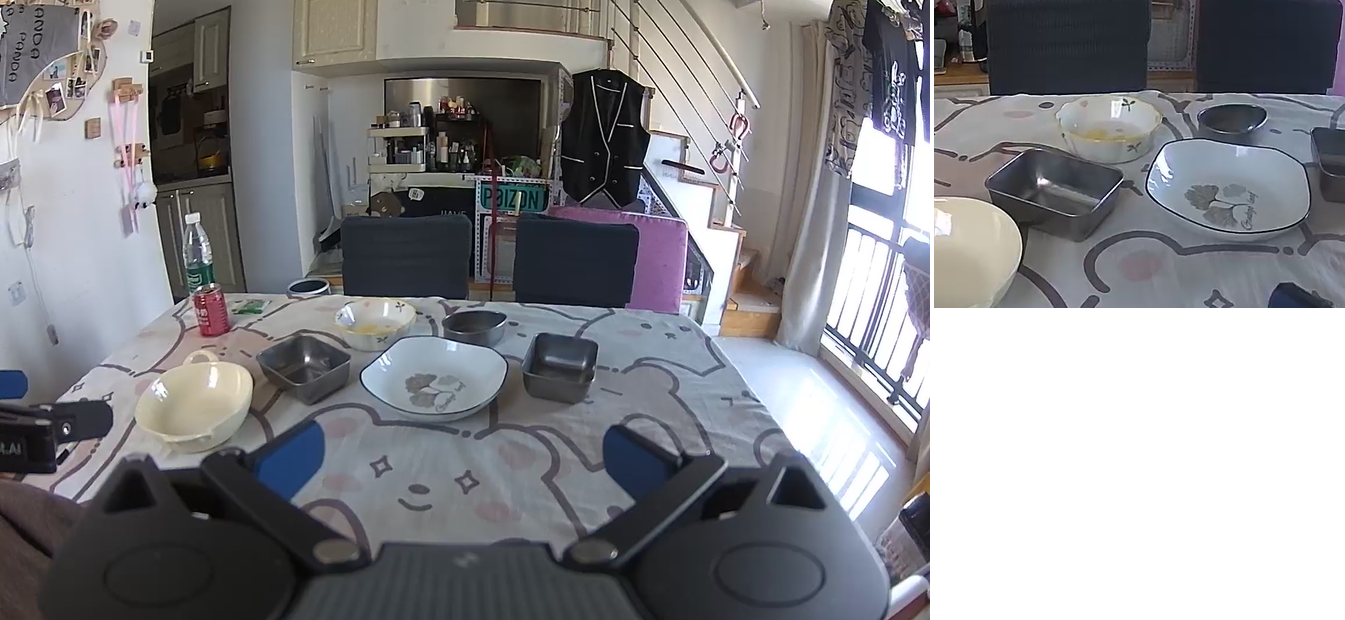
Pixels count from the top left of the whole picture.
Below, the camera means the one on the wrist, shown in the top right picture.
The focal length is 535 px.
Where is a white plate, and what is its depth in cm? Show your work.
Pixel: (1228, 188)
Endpoints: (1146, 178), (1309, 199)
Size in pixels = √((1309 - 1146)² + (199 - 178)²) = 164 px
Physical size ≈ 19.5 cm
Distance from the camera = focal length × physical size / size in pixels = 535 × 19.5 / 164 = 63.6 cm
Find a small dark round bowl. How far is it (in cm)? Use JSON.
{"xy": [1231, 118], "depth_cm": 76.2}
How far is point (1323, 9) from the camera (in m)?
1.224
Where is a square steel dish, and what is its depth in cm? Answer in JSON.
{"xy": [1054, 189], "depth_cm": 64.7}
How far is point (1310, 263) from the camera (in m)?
0.527
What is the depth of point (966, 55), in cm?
244.7
